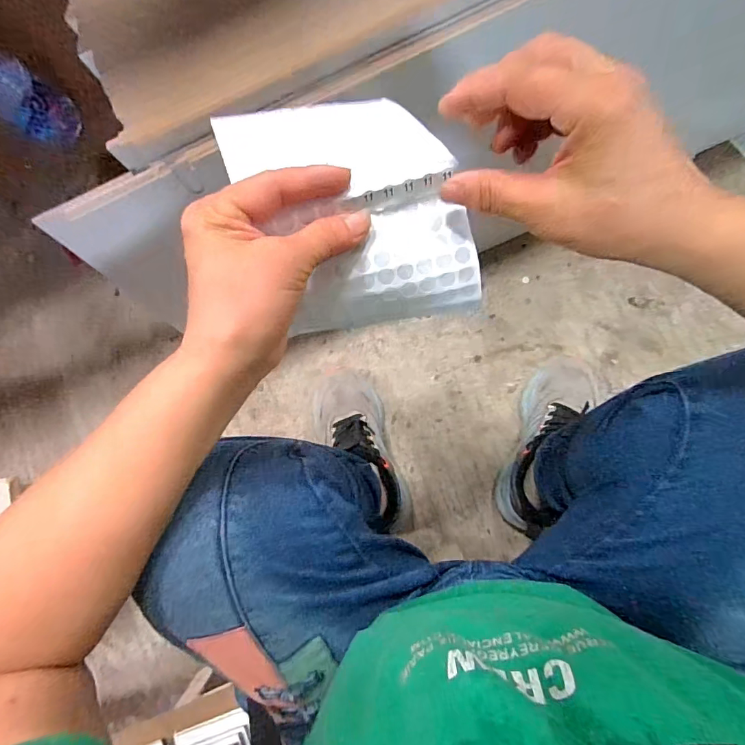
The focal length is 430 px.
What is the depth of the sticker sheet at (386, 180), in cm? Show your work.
Edge pixels: (230, 181), (445, 145)
True size ≈ 13.1 cm
Size in pixels = √((445 - 230)² + (181 - 145)²) = 218 px
Distance = focal length · true size / size in pixels = 430 · 13.1 / 218 = 25.8 cm
